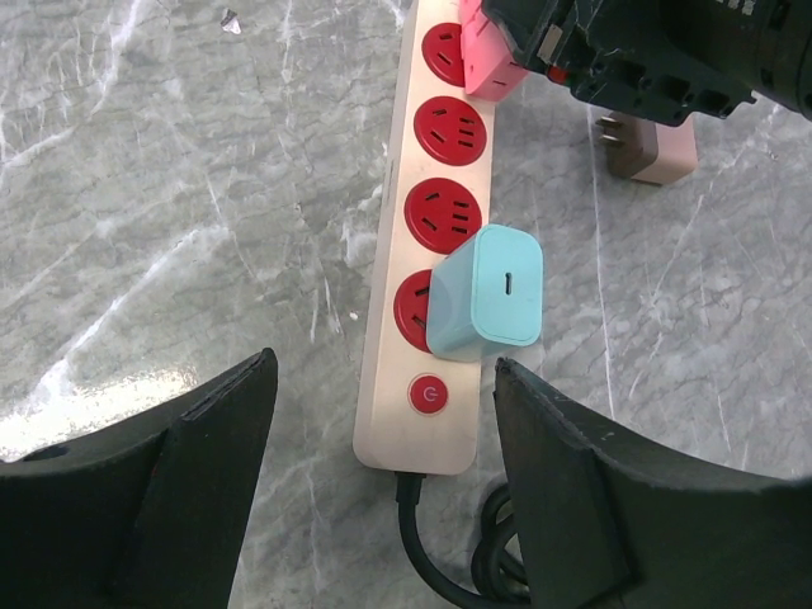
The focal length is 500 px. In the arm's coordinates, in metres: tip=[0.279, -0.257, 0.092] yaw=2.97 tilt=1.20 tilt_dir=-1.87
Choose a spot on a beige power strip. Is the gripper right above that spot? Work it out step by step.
Beige power strip: at (387, 419)
Spot straight below the gripper: (335, 396)
Offset right in the picture ~ 0.014 m
Offset up in the picture ~ -0.012 m
Picture right, in the arm's axes = (cos(yaw), sin(yaw)) = (cos(2.97), sin(2.97)) = (-0.985, 0.171)
Picture up, in the arm's axes = (-sin(yaw), cos(yaw)) = (-0.171, -0.985)
Move = offset right * picture right + offset up * picture up = 0.014 * (-0.985, 0.171) + (-0.012) * (-0.171, -0.985) = (-0.012, 0.014) m
Goal = tip + move = (0.279, -0.257) + (-0.012, 0.014) = (0.267, -0.243) m
Distance to move = sqrt((-0.012)**2 + 0.014**2) = 0.018 m
Lined up (within 0.02 m)? 0.018 < 0.02, so yes
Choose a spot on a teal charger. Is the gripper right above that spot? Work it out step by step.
Teal charger: at (489, 294)
Spot straight below the gripper: (335, 396)
Offset right in the picture ~ 0.035 m
Offset up in the picture ~ 0.026 m
Picture right, in the arm's axes = (cos(yaw), sin(yaw)) = (cos(2.97), sin(2.97)) = (-0.985, 0.171)
Picture up, in the arm's axes = (-sin(yaw), cos(yaw)) = (-0.171, -0.985)
Move = offset right * picture right + offset up * picture up = 0.035 * (-0.985, 0.171) + 0.026 * (-0.171, -0.985) = (-0.039, -0.020) m
Goal = tip + move = (0.279, -0.257) + (-0.039, -0.020) = (0.240, -0.277) m
Distance to move = sqrt((-0.039)**2 + (-0.020)**2) = 0.044 m
Lined up (within 0.02 m)? 0.044 >= 0.02, so no
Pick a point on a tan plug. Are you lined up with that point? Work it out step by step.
Tan plug: at (654, 150)
Spot straight below the gripper: (335, 396)
Offset right in the picture ~ 0.166 m
Offset up in the picture ~ 0.141 m
Picture right, in the arm's axes = (cos(yaw), sin(yaw)) = (cos(2.97), sin(2.97)) = (-0.985, 0.171)
Picture up, in the arm's axes = (-sin(yaw), cos(yaw)) = (-0.171, -0.985)
Move = offset right * picture right + offset up * picture up = 0.166 * (-0.985, 0.171) + 0.141 * (-0.171, -0.985) = (-0.188, -0.110) m
Goal = tip + move = (0.279, -0.257) + (-0.188, -0.110) = (0.091, -0.367) m
Distance to move = sqrt((-0.188)**2 + (-0.110)**2) = 0.218 m
Lined up (within 0.02 m)? 0.218 >= 0.02, so no
